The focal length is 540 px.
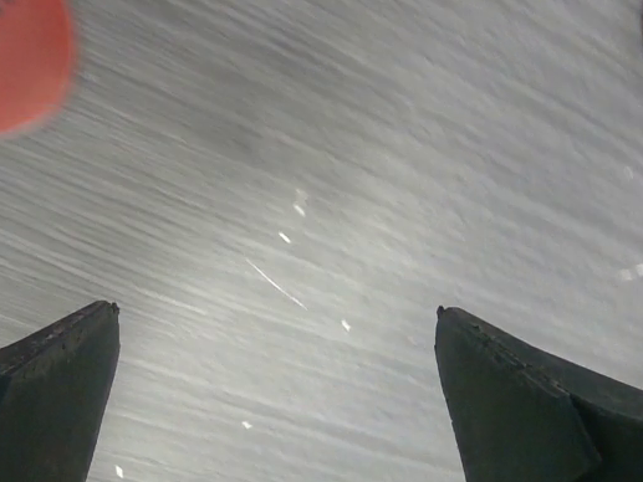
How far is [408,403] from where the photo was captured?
0.947 feet

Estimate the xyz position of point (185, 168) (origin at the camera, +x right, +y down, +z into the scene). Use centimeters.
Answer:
(-5.8, -3.1, 22.5)

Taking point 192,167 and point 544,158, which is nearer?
point 192,167

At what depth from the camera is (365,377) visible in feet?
0.911

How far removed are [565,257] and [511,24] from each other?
11.8 centimetres

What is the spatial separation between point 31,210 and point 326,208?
126 millimetres

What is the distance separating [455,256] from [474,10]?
0.360ft

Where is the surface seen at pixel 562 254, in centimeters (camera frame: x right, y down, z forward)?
(12.1, 0.7, 27.8)

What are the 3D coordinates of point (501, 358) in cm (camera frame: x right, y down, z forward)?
(3.5, 2.3, 10.7)

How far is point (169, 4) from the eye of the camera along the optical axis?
0.204m

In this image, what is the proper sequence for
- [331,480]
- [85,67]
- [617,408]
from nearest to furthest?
[617,408] < [85,67] < [331,480]

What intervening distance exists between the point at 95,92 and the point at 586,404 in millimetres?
199

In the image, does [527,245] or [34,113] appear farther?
[527,245]

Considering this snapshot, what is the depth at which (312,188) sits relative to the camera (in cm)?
23.9

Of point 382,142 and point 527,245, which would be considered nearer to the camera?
point 382,142

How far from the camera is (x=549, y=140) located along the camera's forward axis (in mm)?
256

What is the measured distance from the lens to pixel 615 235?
28.1cm

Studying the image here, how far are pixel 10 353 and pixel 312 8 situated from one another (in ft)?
0.566

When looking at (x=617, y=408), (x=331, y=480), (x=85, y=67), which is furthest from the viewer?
(x=331, y=480)

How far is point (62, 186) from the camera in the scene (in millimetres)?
216

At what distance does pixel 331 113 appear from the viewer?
9.07 inches

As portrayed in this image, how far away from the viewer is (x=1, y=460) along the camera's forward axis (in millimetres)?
84

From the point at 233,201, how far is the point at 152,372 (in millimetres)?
93
